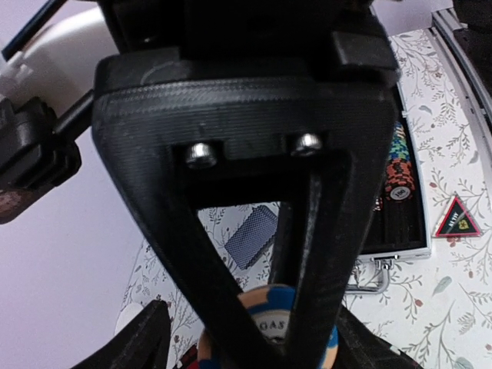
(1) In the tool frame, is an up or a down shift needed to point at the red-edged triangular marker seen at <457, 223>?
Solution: down
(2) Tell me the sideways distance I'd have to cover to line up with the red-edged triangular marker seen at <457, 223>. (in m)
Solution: right: 0.253
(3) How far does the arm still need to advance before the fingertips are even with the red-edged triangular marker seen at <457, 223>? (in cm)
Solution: 13.2
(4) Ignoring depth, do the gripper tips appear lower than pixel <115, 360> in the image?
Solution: no
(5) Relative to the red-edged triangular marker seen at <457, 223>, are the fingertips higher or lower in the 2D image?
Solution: lower
